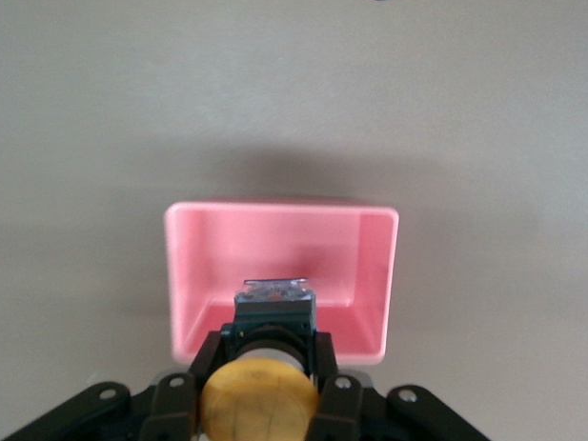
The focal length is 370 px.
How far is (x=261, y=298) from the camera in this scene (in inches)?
6.35

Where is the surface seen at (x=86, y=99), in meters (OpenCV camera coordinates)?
(-0.155, -0.090, 0.274)

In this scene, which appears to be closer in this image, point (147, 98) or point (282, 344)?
point (282, 344)

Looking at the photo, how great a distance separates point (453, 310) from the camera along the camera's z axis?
0.328 m

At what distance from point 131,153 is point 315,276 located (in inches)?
6.98

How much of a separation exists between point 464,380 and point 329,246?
18.9 cm

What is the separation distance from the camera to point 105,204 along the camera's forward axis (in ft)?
0.959

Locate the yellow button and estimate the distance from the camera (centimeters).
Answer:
[259, 403], 11.1 centimeters

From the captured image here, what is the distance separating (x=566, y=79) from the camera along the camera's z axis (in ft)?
0.939

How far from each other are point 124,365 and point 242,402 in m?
0.263

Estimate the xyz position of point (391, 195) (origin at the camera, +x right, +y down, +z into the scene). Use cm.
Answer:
(7.9, -2.0, 30.1)

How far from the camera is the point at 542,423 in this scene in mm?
360

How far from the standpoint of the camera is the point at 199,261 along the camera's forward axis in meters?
0.289

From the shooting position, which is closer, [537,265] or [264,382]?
[264,382]

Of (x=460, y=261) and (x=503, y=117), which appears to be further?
(x=460, y=261)

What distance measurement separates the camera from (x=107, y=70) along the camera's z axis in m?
0.270

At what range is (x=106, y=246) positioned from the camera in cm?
30.0

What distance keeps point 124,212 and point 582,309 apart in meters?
0.412
